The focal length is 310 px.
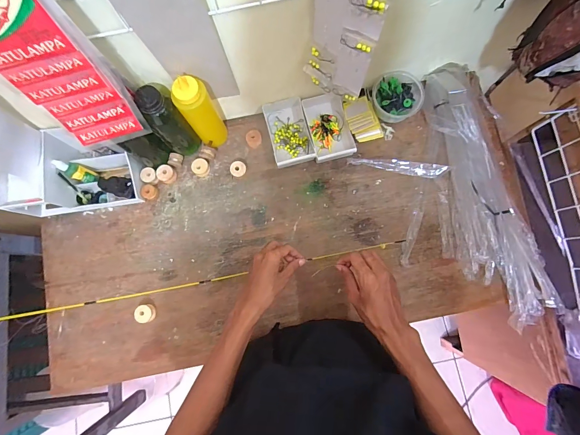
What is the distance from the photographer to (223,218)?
647 millimetres

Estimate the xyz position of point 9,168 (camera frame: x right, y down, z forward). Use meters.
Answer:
(-0.492, -0.086, 0.545)

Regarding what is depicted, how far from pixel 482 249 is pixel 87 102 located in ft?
2.32

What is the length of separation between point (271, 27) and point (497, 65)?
1.785ft

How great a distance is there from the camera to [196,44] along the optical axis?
46.7cm

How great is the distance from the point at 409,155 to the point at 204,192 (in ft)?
1.44

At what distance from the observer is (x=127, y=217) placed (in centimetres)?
64.8

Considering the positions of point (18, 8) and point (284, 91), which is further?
point (284, 91)

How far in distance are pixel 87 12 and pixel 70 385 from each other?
2.076 feet

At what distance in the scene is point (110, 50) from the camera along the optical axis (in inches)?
17.38

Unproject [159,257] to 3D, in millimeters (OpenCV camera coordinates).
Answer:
(-268, 83, 637)

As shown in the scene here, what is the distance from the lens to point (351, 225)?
25.16 inches

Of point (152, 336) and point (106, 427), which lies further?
point (106, 427)

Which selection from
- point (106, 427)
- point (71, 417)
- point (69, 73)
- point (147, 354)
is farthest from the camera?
point (71, 417)

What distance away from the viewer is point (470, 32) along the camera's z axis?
56.4cm

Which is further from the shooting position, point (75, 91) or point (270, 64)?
point (270, 64)

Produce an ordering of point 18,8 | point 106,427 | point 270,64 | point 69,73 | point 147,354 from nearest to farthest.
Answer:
point 18,8 < point 69,73 < point 270,64 < point 147,354 < point 106,427

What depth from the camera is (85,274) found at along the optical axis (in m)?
0.63

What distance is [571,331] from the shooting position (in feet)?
2.12

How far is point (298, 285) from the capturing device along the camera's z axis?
628mm

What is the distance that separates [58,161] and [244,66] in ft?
1.31

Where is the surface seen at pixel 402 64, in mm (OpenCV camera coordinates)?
(220, -298, 605)

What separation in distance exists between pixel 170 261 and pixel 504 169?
0.71 meters
